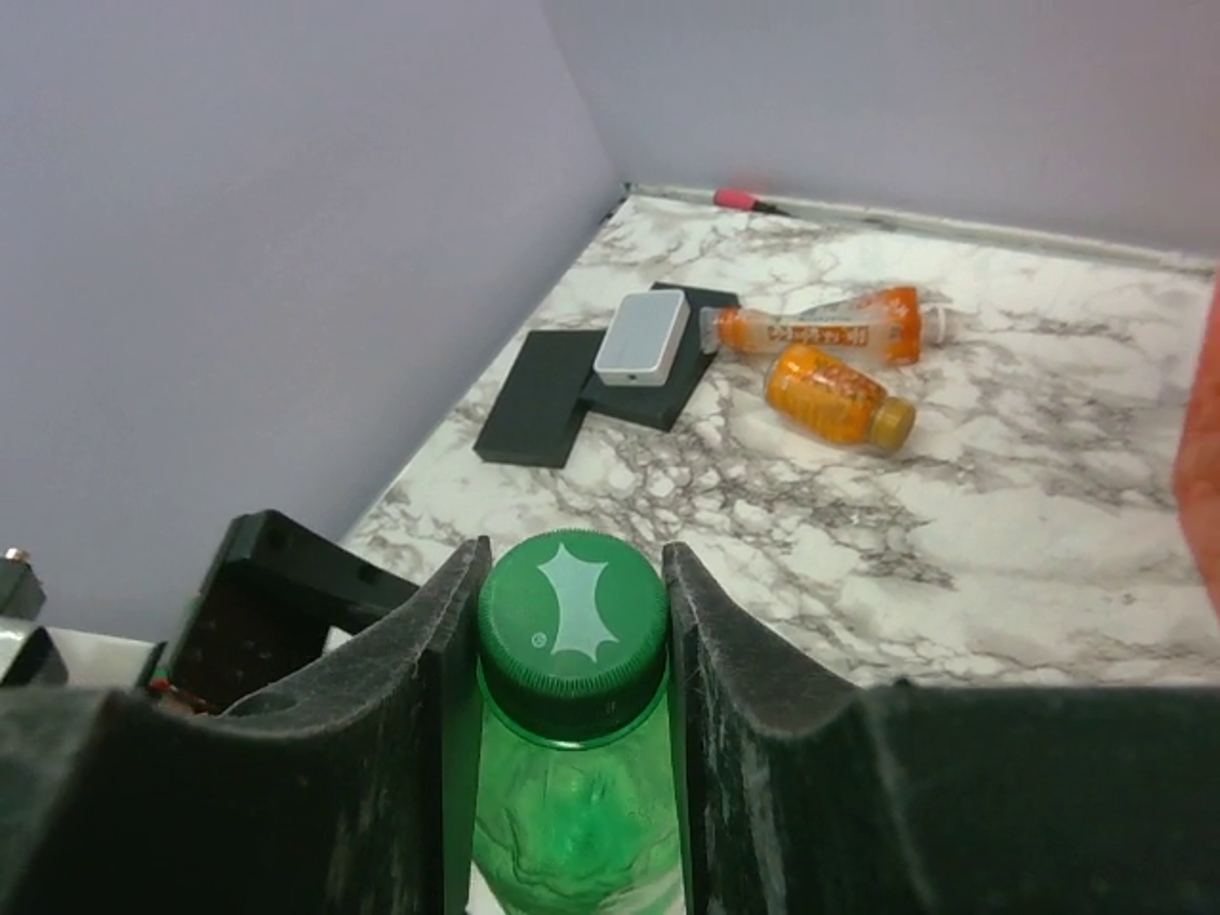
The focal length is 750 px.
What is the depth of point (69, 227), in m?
0.570
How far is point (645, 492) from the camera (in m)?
0.678
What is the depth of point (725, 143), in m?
0.831
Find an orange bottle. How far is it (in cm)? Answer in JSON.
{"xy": [814, 389], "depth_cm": 60.2}
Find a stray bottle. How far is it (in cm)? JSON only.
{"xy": [883, 325], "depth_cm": 61.8}
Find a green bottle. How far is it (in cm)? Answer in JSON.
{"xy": [578, 814], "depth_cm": 12.9}
